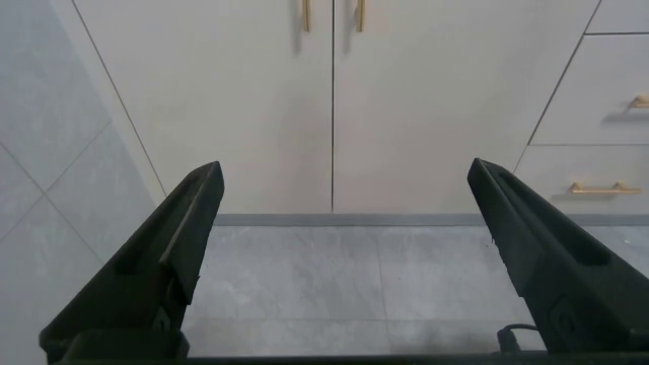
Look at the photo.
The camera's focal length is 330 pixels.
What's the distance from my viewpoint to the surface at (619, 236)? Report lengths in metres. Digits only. 0.954
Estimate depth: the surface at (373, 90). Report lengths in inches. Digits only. 25.0
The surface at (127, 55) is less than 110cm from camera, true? Yes
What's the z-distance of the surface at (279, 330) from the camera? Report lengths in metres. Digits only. 0.792
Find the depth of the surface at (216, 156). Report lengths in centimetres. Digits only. 74.8
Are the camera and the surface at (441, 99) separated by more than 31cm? Yes
